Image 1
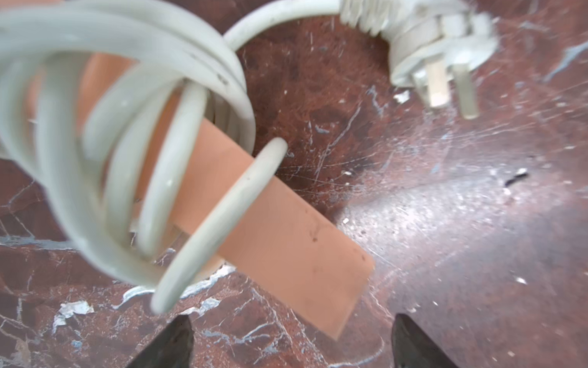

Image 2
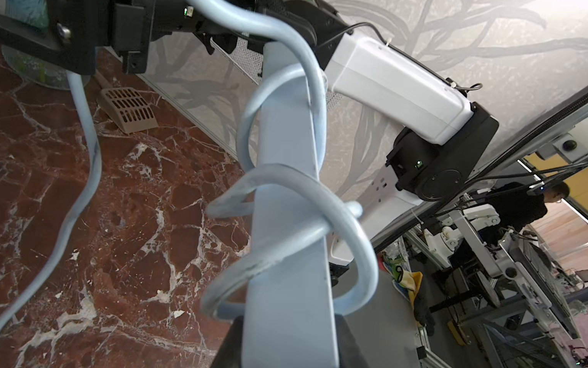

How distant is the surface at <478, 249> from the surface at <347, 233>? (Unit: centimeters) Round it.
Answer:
81
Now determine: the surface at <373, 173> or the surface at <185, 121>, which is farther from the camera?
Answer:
surface at <373, 173>
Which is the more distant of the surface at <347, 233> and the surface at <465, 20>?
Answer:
surface at <465, 20>
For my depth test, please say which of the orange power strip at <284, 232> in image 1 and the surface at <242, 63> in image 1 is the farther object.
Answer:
surface at <242, 63> in image 1
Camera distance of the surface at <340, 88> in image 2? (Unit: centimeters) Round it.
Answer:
26
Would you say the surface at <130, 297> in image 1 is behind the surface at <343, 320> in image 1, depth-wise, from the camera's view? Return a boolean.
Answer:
true
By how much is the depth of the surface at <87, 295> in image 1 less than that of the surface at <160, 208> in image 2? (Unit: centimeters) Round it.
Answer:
29
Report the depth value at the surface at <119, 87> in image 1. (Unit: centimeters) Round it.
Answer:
6
